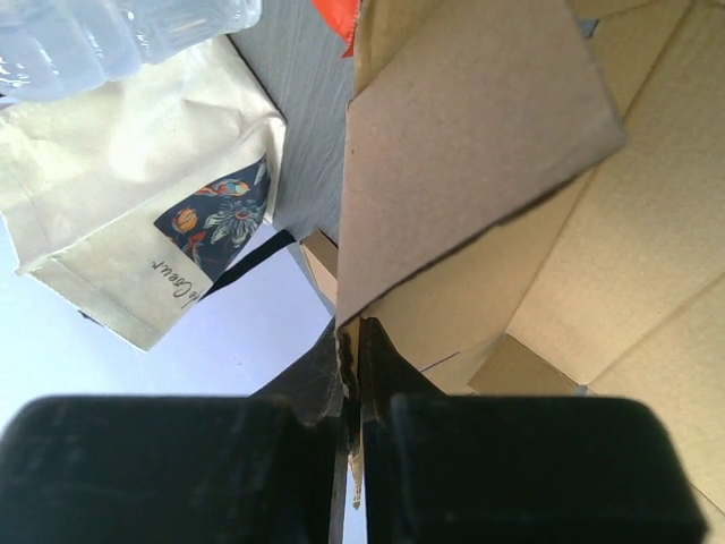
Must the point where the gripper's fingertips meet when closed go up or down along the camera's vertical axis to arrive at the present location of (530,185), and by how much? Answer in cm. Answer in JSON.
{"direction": "up", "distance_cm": 3.0}

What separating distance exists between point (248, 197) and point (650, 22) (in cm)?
41.9

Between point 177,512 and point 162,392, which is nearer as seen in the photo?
point 177,512

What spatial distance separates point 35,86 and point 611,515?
1.129ft

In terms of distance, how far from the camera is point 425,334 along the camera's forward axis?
19.1 centimetres

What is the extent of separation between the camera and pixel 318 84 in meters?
0.311

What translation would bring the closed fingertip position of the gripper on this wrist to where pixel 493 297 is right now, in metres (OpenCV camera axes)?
(0.065, -0.006, 0.064)

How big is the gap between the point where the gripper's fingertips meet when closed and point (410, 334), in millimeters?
39

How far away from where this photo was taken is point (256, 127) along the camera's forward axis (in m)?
0.405

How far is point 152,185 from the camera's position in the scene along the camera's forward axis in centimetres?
40.5

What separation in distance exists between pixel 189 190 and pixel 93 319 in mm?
153

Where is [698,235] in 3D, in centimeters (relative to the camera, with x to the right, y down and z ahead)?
(10.5, -1.1, 13.7)

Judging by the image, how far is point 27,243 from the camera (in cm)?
38.6

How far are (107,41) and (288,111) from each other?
152mm

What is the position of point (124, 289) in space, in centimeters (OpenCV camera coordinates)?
(-23.5, 1.8, 43.1)

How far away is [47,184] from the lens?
16.01 inches

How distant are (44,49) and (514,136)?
30.0 centimetres

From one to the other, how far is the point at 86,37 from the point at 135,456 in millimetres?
312

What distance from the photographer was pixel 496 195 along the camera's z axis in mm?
64

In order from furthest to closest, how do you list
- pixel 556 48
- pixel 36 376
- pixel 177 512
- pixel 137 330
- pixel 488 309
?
pixel 36 376 → pixel 137 330 → pixel 488 309 → pixel 556 48 → pixel 177 512

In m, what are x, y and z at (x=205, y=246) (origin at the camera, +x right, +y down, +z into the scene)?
(-0.173, -0.027, 0.482)

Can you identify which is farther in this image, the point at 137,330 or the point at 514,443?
the point at 137,330

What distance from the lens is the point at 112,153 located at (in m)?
0.414

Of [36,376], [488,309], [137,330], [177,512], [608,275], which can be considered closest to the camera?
[177,512]

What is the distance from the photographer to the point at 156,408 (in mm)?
34

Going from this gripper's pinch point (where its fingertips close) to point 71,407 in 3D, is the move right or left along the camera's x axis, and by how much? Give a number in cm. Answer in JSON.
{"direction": "left", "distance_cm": 2.0}
